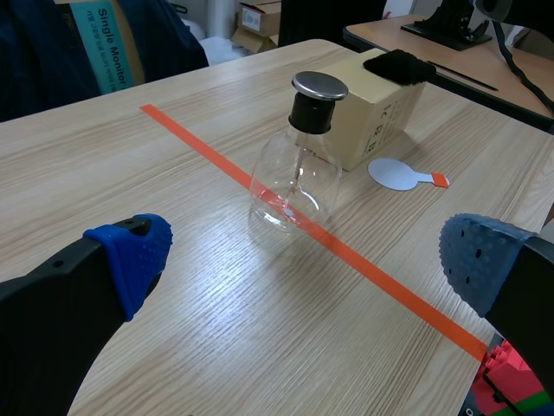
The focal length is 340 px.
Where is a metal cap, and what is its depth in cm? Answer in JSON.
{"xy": [318, 86], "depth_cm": 28.4}
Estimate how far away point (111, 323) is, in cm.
8.6
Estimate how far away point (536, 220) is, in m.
0.442
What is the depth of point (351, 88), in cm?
41.0
